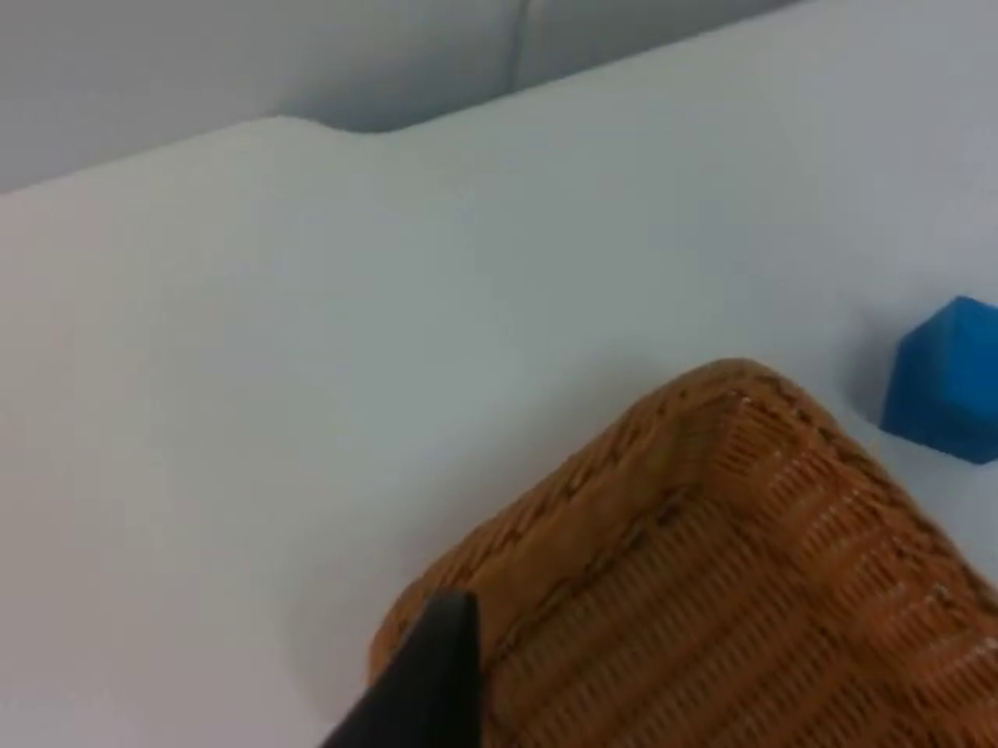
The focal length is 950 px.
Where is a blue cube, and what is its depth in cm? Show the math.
Pixel: (941, 405)
Endpoints: (939, 312), (939, 449)
Span in pixels = 449 - 312 = 137 px
Physical span: about 5.9 cm
Distance from the camera = focal length * physical span / span in pixels = 950 * 5.9 / 137 = 40.9 cm
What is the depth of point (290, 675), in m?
0.359
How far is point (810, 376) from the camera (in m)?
0.429
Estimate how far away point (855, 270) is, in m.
0.452
